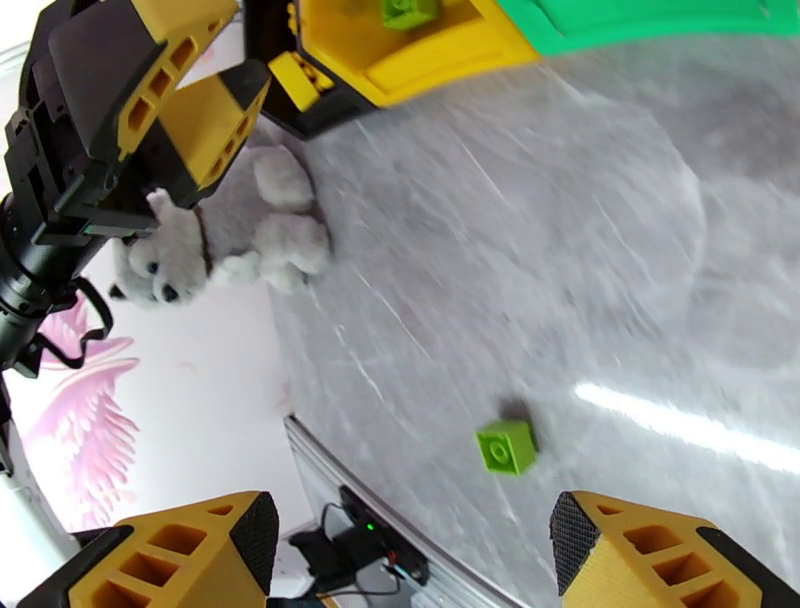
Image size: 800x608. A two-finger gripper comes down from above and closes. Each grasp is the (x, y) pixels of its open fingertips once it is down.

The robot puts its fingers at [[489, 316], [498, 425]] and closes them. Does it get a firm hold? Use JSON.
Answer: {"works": false, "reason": "finger_hits_object"}

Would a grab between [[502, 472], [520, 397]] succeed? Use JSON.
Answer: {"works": true}

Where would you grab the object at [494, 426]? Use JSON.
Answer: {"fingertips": [[501, 396], [523, 480]]}

